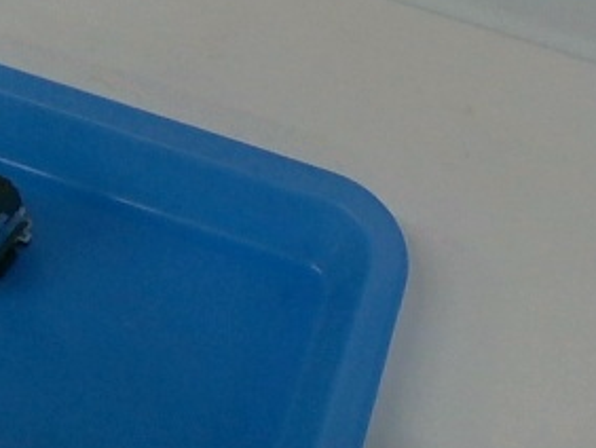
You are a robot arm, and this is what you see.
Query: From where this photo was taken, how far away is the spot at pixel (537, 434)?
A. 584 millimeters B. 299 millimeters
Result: B
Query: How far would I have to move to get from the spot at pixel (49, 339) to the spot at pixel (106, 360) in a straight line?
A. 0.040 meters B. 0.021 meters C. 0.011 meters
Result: B
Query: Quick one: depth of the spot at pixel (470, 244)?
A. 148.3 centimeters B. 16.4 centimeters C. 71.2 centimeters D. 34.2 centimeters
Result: D
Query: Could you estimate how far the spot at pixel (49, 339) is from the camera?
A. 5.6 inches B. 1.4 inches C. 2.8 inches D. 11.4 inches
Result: D
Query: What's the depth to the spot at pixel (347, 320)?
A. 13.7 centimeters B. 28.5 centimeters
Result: B
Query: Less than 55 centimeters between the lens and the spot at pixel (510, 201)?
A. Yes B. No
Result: A
